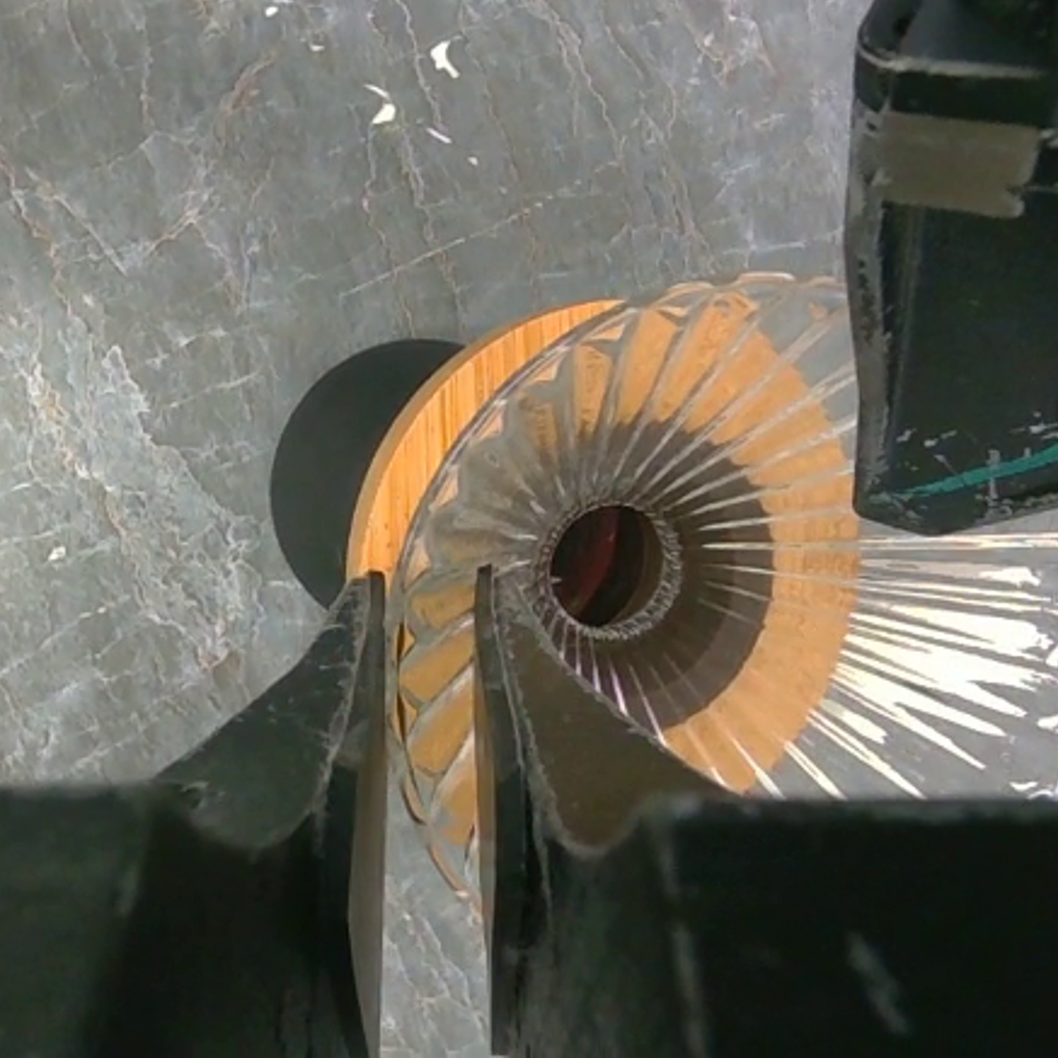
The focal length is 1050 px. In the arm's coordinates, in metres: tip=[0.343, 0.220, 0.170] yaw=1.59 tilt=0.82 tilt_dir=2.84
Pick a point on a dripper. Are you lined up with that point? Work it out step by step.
Dripper: pixel (734, 526)
Going straight down, the gripper lands at: (255, 468)
Error right in the image ≈ 0.065 m
Error up in the image ≈ 0.003 m
Image right, in the arm's axes = (cos(yaw), sin(yaw)) = (cos(1.59), sin(1.59)) = (-0.019, 1.000)
Image up, in the arm's axes = (-sin(yaw), cos(yaw)) = (-1.000, -0.019)
Move = error right · image right + error up · image up = 0.065 · (-0.019, 1.000) + 0.003 · (-1.000, -0.019) = (-0.004, 0.065) m
Target = tip + move = (0.343, 0.220) + (-0.004, 0.065) = (0.339, 0.285) m
Length of the move = √((-0.004)² + 0.065²) = 0.065 m
Lined up (within 0.02 m)? 0.065 ≥ 0.02, so no
